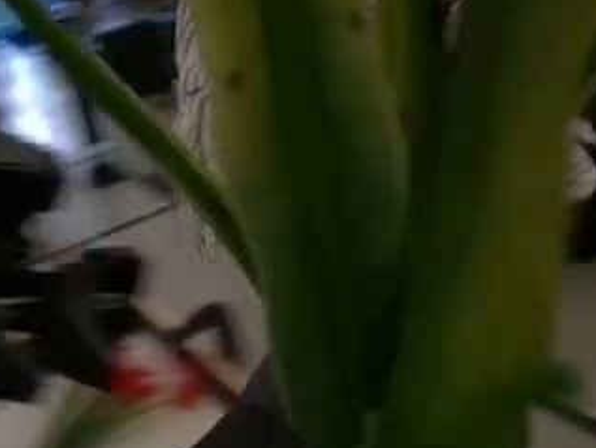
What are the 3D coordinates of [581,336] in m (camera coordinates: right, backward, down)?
(0.888, -1.948, 0.353)

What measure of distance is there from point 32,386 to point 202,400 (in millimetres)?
449

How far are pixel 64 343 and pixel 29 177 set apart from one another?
8.5cm

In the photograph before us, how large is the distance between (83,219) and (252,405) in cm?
325.7

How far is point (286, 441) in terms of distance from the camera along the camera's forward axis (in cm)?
6.5

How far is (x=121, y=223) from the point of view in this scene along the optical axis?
3043 mm

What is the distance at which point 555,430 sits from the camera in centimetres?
163.4

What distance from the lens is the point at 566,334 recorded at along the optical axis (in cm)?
196.9

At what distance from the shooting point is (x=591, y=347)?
1900 millimetres

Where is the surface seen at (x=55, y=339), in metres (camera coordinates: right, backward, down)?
(-0.119, -0.291, 0.057)

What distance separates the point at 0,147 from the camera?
11.85 inches

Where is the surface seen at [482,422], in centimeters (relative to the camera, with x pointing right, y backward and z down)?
(2.0, -6.6, 2.1)

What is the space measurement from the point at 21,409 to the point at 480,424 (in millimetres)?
732

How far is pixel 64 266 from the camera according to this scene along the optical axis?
1.042 feet

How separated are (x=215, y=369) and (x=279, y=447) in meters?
0.661

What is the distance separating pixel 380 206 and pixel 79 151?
12.902ft

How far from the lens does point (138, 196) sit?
129.98 inches

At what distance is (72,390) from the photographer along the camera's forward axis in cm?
68.6
